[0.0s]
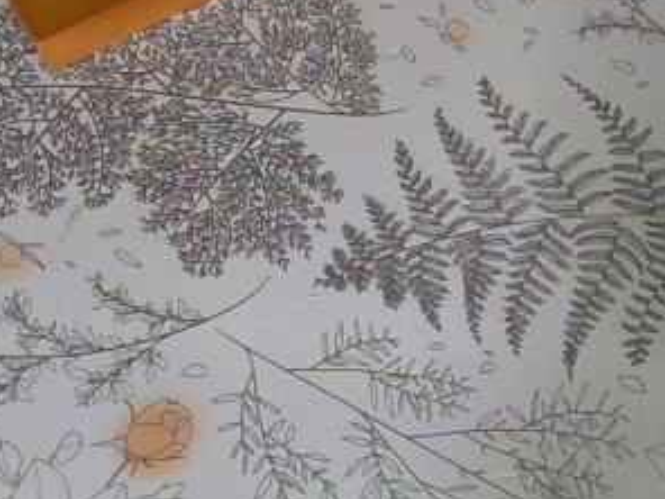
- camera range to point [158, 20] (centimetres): 29
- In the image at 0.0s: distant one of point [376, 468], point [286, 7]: point [286, 7]
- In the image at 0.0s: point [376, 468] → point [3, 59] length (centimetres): 17
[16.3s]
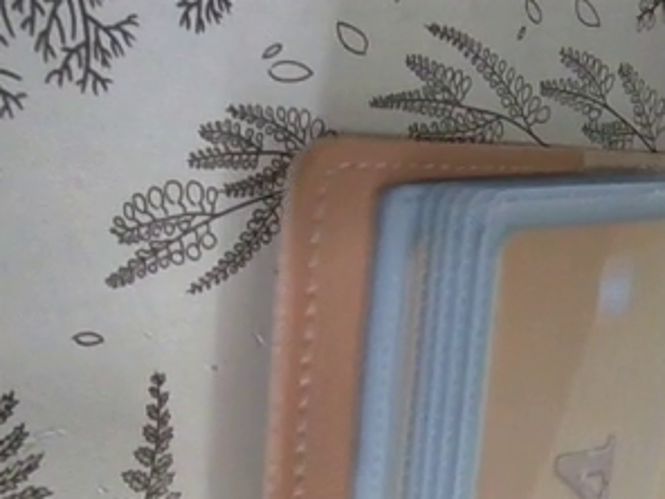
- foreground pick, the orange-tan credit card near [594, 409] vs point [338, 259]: point [338, 259]
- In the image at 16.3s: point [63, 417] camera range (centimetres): 10
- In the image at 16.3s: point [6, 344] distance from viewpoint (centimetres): 9
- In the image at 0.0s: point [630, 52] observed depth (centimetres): 30
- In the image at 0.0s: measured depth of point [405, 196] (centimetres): 28
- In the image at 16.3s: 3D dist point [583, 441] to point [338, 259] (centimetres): 5
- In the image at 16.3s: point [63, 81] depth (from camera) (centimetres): 9
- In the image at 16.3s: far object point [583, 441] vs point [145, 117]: point [583, 441]
